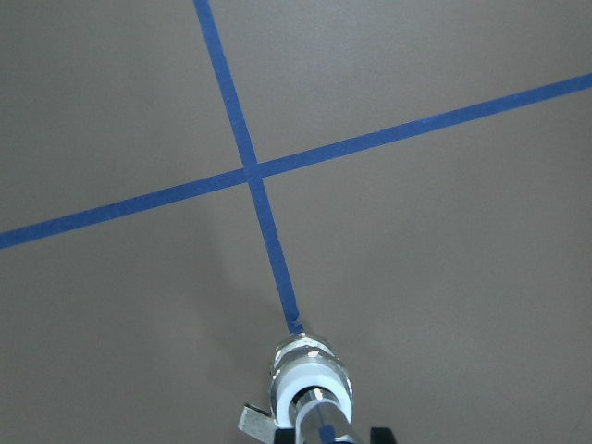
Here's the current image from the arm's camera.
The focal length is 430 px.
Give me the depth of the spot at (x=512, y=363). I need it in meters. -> It's 0.288 m away.
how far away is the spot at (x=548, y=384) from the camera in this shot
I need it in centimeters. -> About 28.9 cm.
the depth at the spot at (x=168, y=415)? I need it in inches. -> Approximately 10.8 in.
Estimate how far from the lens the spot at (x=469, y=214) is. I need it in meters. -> It's about 0.293 m away.
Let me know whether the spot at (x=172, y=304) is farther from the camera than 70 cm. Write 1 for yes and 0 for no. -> 0
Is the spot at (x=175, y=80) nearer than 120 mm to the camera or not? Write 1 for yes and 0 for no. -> 0
